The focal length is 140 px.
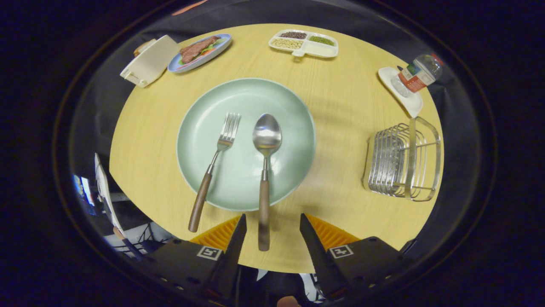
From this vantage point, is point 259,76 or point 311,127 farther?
point 259,76

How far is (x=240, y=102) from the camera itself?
0.649 ft

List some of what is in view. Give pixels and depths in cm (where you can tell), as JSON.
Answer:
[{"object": "plastic bottle", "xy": [419, 73]}, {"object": "white dish", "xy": [403, 92]}, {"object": "pale green plate", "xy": [285, 106], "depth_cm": 18.9}, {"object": "spoon", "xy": [267, 153], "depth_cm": 18.5}, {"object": "wire cutlery holder", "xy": [403, 160]}, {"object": "round wooden table", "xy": [348, 97], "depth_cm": 19.8}]

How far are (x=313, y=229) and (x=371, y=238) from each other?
5.7 centimetres

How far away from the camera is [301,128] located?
18.1 cm

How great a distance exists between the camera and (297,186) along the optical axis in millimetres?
157

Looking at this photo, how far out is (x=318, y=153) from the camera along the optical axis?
0.624 ft

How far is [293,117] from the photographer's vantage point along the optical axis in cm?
18.7

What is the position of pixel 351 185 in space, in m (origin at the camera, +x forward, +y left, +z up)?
(0.180, -0.113, -0.051)

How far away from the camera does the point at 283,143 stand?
18.9 cm

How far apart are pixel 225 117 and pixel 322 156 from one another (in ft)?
0.531

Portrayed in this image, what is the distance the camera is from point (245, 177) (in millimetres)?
188

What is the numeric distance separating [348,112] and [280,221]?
0.734 feet

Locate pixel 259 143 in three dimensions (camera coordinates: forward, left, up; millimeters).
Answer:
(186, 23, 20)

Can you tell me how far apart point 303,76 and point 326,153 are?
6.55 inches

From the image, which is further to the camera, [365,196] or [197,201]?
[365,196]

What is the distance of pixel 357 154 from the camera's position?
0.184m

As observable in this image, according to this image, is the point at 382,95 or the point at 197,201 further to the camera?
the point at 382,95
